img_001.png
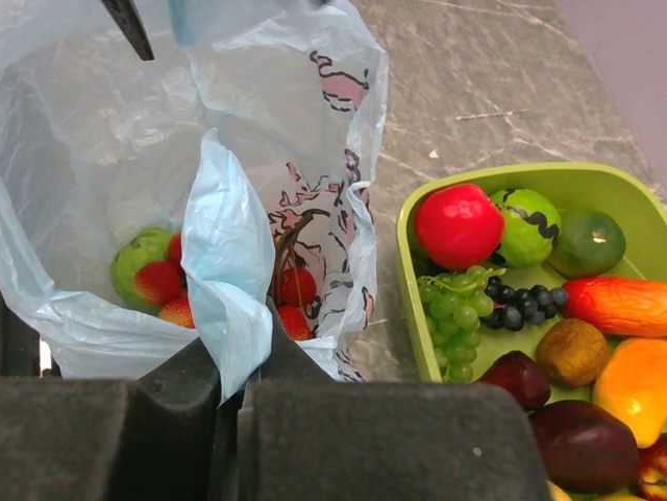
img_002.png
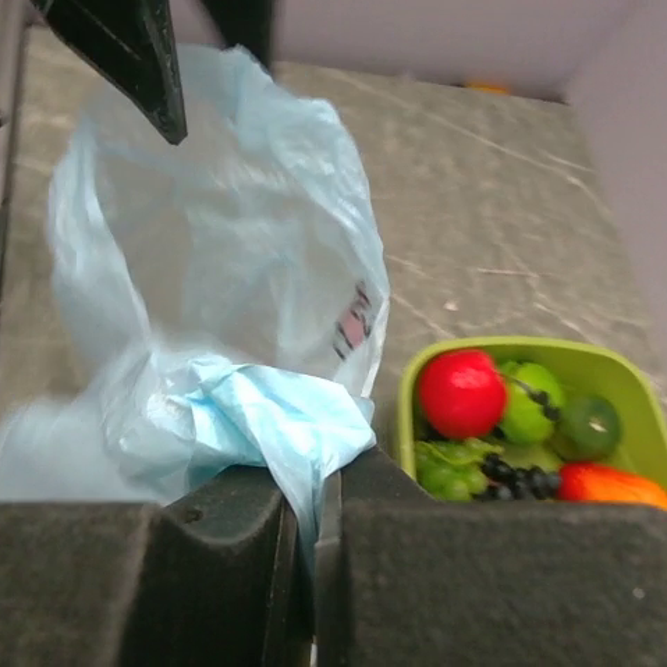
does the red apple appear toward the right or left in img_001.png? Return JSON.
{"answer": "right"}

